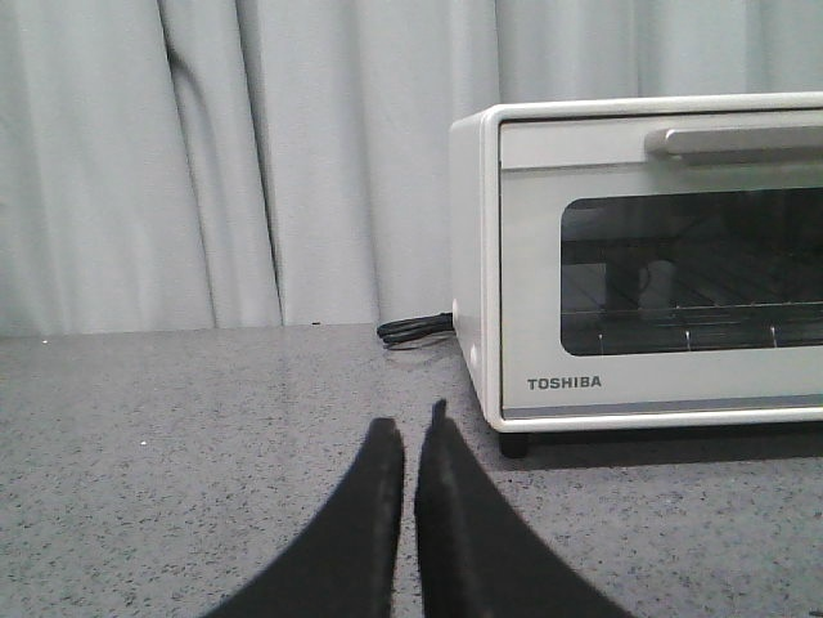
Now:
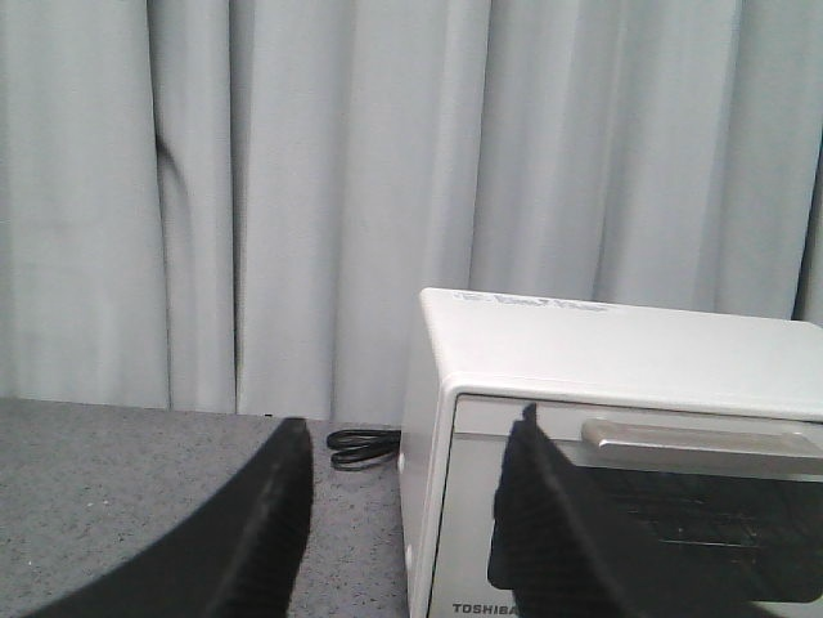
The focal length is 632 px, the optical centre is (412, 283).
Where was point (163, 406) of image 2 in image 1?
[210, 325]
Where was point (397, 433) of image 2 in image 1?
[449, 313]
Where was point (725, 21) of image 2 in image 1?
out of view
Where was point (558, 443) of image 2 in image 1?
[622, 168]
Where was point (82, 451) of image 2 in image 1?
[130, 360]
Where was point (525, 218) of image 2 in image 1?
[554, 74]
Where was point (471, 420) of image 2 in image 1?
[519, 152]
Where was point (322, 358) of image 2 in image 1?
[362, 257]
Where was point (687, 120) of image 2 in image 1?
out of view
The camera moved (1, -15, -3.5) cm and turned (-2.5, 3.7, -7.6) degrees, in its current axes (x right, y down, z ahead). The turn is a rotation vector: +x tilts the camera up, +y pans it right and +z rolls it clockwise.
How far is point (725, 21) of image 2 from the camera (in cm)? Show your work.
Same point in image 1: out of view, so can't triangulate
Depth by eye ≈ 61.9 cm
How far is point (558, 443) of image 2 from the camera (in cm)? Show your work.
Same point in image 1: (622, 168)
Lens distortion: small
With the camera's turn undone = (622, 168) rotated by (2.5, -3.7, 7.6) degrees = (594, 168)
Parallax in y = 168 - 443 = -275 px
Pixels from centre = 168 - 283 = -115 px
Depth = (focal length × move down - pixels from centre × move ahead) / parallax = (632 × (-15) - (-115) × (-3.5)) / (-275) = (-9480 - 402.5) / (-275) = -9882.5 / (-275) = 35.9 cm
